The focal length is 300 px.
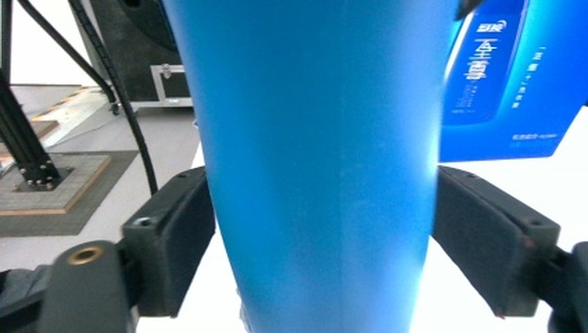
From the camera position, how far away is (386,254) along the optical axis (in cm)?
6.2

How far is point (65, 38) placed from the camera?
214.5cm

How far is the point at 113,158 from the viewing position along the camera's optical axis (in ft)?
5.563

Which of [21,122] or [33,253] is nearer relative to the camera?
[33,253]

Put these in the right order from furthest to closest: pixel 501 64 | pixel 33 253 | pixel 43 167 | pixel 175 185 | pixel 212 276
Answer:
1. pixel 43 167
2. pixel 33 253
3. pixel 501 64
4. pixel 212 276
5. pixel 175 185

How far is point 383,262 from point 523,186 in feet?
0.956

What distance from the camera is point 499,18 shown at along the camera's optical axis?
0.235 meters

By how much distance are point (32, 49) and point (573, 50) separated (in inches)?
134.36

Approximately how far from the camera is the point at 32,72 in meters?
2.610

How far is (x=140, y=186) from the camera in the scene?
1489 millimetres

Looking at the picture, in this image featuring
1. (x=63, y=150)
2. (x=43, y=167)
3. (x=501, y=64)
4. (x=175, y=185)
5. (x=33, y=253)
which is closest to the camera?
(x=175, y=185)

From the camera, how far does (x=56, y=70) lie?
2616mm

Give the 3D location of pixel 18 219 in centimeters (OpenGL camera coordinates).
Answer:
(-118.6, -23.2, -129.2)

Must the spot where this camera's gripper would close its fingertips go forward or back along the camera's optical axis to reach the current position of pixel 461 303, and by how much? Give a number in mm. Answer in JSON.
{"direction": "forward", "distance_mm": 71}

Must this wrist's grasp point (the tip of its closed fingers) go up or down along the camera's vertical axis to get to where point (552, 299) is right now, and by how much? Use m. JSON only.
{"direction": "down", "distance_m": 0.020}

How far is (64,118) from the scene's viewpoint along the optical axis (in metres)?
2.153

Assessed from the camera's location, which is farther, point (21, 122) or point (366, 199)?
point (21, 122)

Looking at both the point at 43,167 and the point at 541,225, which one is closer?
the point at 541,225

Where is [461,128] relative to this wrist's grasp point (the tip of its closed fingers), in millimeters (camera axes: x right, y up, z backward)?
(153, 43, -178)

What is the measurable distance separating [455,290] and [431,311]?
0.024 metres

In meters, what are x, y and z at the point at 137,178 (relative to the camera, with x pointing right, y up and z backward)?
(-0.801, -0.063, -1.547)

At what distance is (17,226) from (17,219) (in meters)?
0.053

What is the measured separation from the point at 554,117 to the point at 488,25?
0.423ft

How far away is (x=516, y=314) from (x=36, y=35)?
11.092 ft

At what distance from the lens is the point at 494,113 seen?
0.283 meters

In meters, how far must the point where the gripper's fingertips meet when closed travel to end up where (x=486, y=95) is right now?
0.241

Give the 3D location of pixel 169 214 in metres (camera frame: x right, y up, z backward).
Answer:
(-0.028, -0.011, -0.069)
